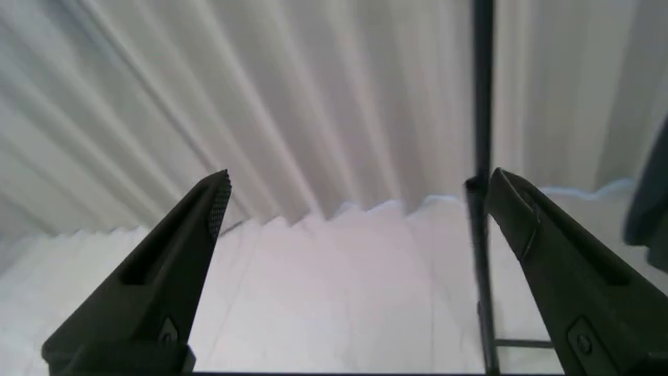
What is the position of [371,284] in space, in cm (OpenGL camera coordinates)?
(14.8, -34.6, -125.1)

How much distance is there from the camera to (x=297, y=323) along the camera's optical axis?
123.7 cm

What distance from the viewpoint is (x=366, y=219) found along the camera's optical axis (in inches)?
58.04

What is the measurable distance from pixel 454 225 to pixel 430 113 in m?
0.45

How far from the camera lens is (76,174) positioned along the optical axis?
1706 millimetres

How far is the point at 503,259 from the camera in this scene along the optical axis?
3.752 feet

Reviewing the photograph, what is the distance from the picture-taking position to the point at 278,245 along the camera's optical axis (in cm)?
152.7

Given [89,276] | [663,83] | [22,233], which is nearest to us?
[663,83]

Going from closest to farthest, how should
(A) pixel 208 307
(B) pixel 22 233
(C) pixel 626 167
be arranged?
1. (C) pixel 626 167
2. (A) pixel 208 307
3. (B) pixel 22 233

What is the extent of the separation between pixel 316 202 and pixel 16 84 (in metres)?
1.29

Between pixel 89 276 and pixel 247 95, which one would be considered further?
pixel 89 276

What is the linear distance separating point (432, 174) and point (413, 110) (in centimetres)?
31.4

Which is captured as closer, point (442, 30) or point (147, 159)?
point (442, 30)

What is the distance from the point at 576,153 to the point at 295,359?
1.18 m

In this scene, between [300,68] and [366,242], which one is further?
[366,242]

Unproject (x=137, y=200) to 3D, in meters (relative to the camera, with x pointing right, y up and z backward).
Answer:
(-1.014, -0.046, -1.761)

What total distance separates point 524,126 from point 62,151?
1952 millimetres

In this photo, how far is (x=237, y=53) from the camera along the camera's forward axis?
1.06 meters

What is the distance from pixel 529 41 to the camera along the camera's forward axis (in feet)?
2.88

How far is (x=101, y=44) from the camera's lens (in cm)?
111.0

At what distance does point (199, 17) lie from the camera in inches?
39.66

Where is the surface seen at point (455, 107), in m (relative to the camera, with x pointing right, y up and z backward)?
(0.398, 0.268, -1.076)

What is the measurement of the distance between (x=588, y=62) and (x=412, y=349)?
3.168ft
